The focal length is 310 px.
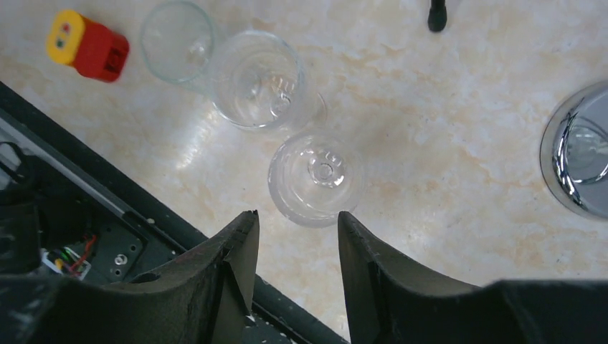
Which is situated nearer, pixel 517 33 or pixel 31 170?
pixel 517 33

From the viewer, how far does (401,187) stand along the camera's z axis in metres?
0.351

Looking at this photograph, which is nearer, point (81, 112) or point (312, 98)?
point (312, 98)

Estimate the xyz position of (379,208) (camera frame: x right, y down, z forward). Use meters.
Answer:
(0.087, 0.039, 0.356)

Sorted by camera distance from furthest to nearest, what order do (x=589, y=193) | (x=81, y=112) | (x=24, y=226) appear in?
1. (x=81, y=112)
2. (x=589, y=193)
3. (x=24, y=226)

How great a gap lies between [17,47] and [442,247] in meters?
0.586

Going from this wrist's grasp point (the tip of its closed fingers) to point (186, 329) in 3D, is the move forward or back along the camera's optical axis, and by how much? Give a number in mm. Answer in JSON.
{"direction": "back", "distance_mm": 90}

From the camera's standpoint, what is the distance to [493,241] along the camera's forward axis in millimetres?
343

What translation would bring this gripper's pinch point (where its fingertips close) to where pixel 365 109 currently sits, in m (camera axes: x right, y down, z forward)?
(0.073, -0.094, 0.201)

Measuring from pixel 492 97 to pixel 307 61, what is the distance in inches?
8.09

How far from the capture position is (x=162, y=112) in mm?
381

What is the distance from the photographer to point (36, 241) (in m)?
0.298

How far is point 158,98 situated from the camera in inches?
14.96

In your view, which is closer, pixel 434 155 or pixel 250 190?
pixel 434 155

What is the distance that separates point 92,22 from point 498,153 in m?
0.483

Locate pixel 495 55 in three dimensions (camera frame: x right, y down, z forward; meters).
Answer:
(0.205, -0.127, 0.329)

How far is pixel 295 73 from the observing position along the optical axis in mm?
356

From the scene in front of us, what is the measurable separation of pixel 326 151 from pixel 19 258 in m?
0.317

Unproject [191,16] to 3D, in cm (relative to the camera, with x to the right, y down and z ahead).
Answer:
(-11.3, -15.9, 31.0)

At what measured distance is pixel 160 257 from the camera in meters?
0.393

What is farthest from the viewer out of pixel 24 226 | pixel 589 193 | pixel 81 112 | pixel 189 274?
pixel 81 112

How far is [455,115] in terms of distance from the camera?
0.338 meters

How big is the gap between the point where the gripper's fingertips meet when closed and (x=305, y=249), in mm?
232

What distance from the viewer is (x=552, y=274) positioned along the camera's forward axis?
0.338 metres

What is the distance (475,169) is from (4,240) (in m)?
0.467

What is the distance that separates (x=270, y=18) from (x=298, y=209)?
22.4 cm

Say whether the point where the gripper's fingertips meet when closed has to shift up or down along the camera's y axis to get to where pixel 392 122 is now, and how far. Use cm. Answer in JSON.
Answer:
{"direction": "up", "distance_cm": 7.8}
